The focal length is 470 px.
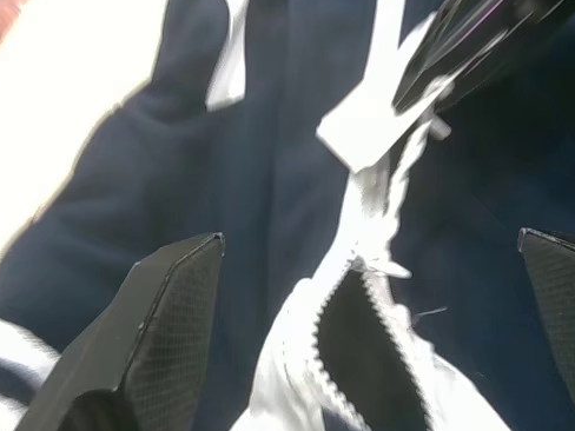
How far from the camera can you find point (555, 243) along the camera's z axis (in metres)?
0.083

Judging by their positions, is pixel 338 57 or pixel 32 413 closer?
pixel 32 413

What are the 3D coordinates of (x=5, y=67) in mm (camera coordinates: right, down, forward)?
(-208, -110, 355)

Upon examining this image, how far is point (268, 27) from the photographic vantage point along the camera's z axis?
25.1 cm

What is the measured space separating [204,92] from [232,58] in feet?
0.084

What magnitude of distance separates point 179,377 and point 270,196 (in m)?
0.125

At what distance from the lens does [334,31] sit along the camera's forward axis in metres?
0.228

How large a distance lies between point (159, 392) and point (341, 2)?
221 millimetres

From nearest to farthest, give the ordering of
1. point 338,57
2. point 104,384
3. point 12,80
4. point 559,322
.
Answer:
point 104,384, point 559,322, point 338,57, point 12,80

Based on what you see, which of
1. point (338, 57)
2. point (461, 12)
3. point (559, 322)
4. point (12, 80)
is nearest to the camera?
point (559, 322)

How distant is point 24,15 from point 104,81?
0.484ft

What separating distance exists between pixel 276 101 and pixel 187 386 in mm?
166

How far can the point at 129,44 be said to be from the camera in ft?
1.106

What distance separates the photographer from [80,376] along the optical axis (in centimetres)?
6.0

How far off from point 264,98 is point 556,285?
170mm

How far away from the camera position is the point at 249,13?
0.260 metres

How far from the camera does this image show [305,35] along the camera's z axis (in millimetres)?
233

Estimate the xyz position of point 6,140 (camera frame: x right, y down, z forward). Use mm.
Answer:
(-179, -48, 308)

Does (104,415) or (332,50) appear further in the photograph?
(332,50)

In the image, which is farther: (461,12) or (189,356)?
(461,12)

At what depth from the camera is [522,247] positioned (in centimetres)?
9.7

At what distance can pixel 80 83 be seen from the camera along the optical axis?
0.326 m

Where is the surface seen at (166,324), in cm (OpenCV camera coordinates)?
(-1.8, 1.6, 7.0)
